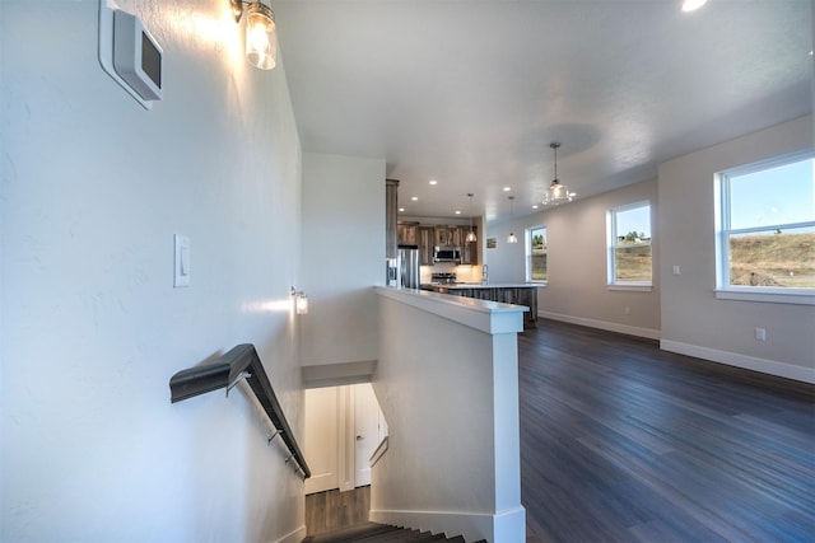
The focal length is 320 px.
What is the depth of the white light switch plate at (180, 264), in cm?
76.0
